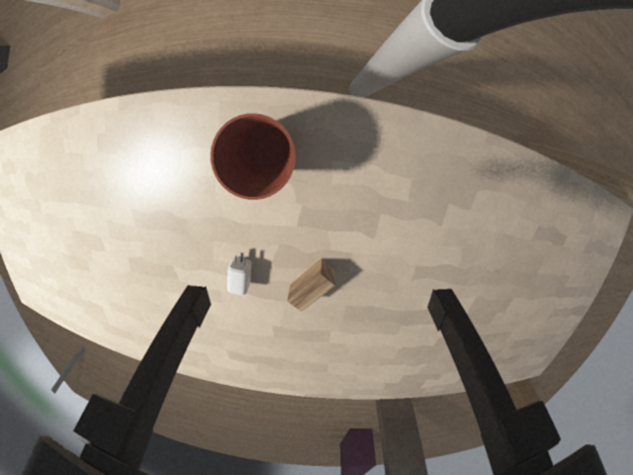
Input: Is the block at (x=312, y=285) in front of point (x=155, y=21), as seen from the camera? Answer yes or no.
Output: Yes.
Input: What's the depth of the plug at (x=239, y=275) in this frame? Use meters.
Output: 0.348 m.
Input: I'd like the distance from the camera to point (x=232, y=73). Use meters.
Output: 0.975 m.
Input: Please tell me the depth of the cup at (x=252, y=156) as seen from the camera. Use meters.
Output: 0.309 m.
